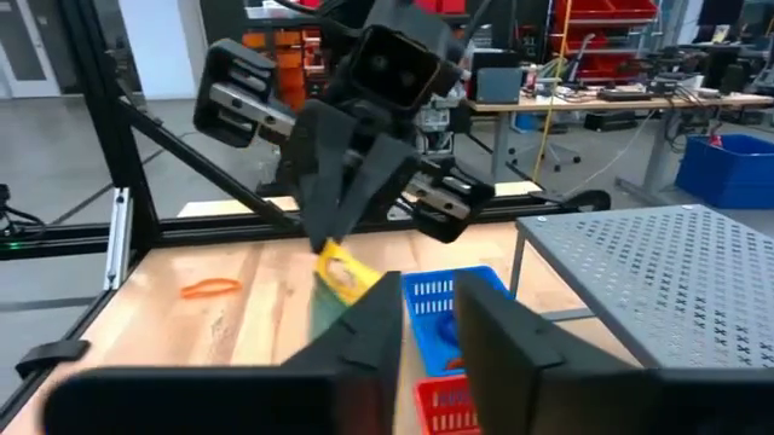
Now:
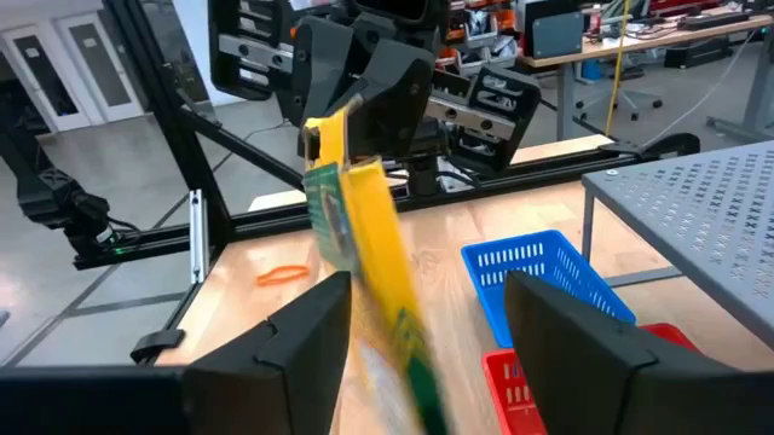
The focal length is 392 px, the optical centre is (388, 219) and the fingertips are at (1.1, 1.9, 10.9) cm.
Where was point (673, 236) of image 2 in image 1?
[589, 281]
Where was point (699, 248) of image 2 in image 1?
[609, 293]
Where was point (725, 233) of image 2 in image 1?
[630, 283]
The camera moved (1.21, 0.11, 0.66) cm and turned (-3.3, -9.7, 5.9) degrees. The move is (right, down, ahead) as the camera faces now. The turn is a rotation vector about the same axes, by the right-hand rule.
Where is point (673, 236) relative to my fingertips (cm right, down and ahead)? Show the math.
Same point in image 1: (589, 281)
Lens distortion: small, but the point shifts too little to triangulate reliably
Estimated depth ≈ 27.1 cm
Right of the camera ≈ 19.9 cm
Down from the camera ≈ 1.2 cm
Offset = (right, down, depth) − fingertips = (19.9, 1.2, 27.1) − (1.1, 1.9, 10.9) = (18.8, -0.7, 16.2) cm
Would closing now pinch that exact spot? no
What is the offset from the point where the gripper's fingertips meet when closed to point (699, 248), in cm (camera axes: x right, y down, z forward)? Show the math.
Same point in image 1: (609, 293)
Lens distortion: small, but the point shifts too little to triangulate reliably
Estimated depth ≈ 25.6 cm
Right of the camera ≈ 20.6 cm
Down from the camera ≈ 1.9 cm
Offset = (right, down, depth) − fingertips = (20.6, 1.9, 25.6) − (1.1, 1.9, 10.9) = (19.5, 0.0, 14.7) cm
Would closing now pinch that exact spot? no
